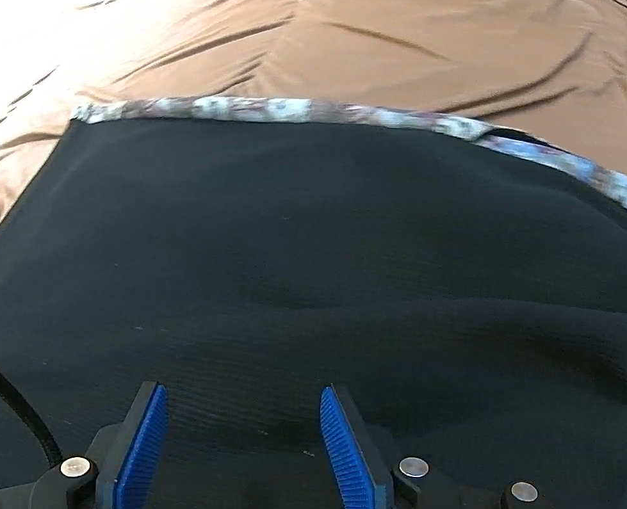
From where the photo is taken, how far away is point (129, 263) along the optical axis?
234 mm

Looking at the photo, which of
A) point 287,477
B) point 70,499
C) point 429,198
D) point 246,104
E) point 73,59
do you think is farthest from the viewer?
point 73,59

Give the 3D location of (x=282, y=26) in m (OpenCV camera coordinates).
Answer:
(-0.026, -0.269, 0.424)

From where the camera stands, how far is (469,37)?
358 mm

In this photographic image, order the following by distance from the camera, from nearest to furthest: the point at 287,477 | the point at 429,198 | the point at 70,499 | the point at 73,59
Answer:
1. the point at 70,499
2. the point at 287,477
3. the point at 429,198
4. the point at 73,59

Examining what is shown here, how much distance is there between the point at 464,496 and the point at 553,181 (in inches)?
7.41

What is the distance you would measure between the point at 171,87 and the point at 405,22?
0.872 feet

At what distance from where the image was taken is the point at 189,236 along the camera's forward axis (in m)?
0.235

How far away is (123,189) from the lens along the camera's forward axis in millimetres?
279

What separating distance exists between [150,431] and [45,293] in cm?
20.6

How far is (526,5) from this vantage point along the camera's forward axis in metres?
0.387

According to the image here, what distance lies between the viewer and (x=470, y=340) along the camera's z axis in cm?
16.3

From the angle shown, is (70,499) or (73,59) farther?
(73,59)

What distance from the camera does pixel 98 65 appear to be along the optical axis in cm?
48.8

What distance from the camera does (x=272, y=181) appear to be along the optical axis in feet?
0.812

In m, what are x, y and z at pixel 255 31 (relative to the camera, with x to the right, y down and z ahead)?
(-0.058, -0.269, 0.431)

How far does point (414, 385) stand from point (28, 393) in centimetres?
21.0

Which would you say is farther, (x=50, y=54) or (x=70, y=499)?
(x=50, y=54)

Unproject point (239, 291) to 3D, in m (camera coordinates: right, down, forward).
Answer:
(-0.038, 0.019, 0.207)

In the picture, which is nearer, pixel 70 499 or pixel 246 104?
pixel 70 499

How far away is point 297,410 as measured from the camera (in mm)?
161

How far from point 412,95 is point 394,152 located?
0.120 m

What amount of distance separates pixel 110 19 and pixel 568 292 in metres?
0.780
